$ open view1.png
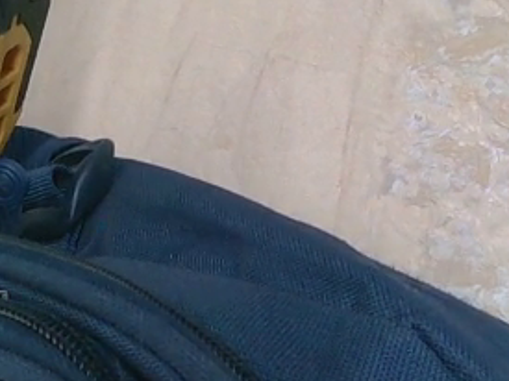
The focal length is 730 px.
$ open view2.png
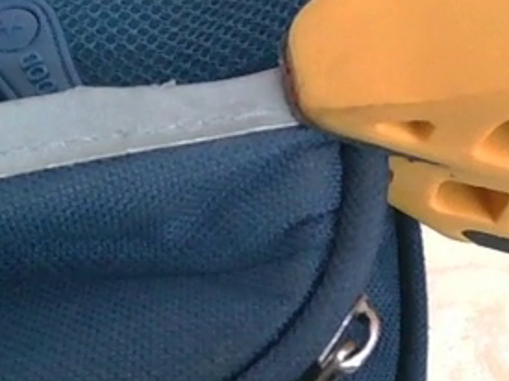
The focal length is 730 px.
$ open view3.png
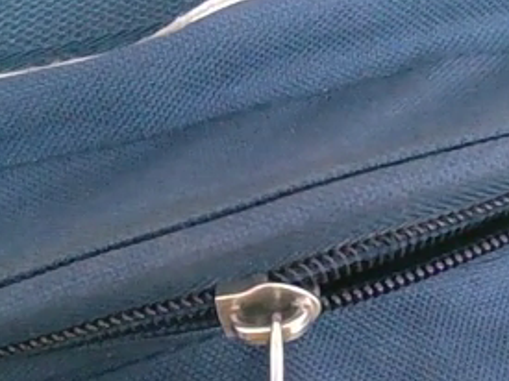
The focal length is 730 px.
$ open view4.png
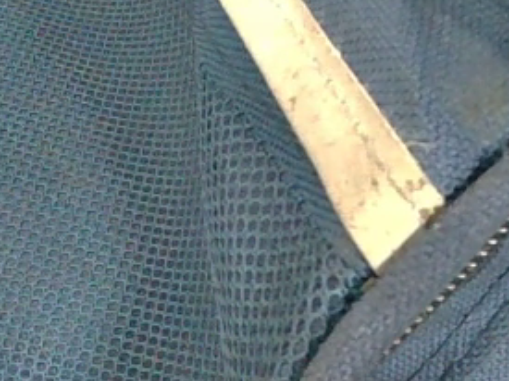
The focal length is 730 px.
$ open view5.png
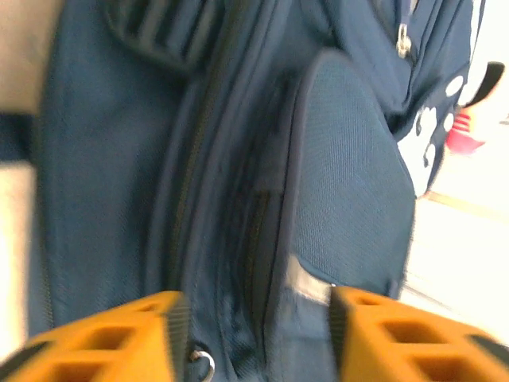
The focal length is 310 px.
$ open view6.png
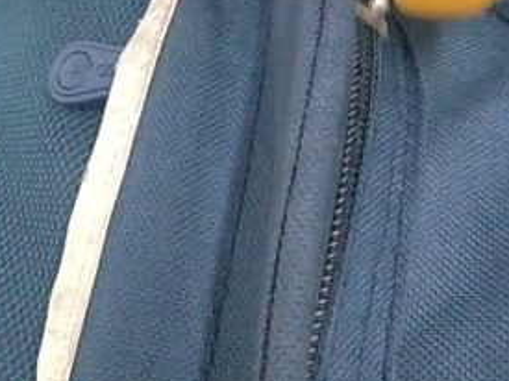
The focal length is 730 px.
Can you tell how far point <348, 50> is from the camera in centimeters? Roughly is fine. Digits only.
11
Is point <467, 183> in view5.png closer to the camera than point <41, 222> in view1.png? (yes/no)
no
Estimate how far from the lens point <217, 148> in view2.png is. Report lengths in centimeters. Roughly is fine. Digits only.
9
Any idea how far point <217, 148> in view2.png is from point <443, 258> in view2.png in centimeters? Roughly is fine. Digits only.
26
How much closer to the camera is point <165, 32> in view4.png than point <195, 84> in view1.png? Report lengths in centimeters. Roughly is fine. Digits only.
19
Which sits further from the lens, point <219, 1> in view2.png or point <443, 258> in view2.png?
point <443, 258> in view2.png
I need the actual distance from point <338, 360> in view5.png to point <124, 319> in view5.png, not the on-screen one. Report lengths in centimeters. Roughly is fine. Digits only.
6
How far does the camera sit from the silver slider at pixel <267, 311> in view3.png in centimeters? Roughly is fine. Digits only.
11
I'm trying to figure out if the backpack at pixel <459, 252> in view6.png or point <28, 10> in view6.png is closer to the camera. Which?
backpack at pixel <459, 252> in view6.png
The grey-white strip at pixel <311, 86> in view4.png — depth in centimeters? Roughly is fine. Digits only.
9
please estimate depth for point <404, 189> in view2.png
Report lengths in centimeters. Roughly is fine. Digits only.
10
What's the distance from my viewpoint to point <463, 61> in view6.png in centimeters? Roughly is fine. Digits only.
12
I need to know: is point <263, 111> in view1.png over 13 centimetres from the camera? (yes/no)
yes
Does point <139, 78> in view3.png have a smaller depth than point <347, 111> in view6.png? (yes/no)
no
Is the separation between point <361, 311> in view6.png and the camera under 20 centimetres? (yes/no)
yes
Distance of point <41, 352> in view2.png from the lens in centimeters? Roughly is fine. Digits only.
8
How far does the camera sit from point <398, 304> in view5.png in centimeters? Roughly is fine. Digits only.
8
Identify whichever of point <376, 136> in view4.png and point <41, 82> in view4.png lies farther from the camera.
point <41, 82> in view4.png
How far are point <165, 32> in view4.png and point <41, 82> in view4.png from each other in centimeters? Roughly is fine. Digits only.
3
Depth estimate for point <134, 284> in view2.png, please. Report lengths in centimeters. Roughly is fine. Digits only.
9
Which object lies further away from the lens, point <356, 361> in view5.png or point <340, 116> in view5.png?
point <340, 116> in view5.png
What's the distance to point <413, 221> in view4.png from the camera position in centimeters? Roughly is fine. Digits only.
8
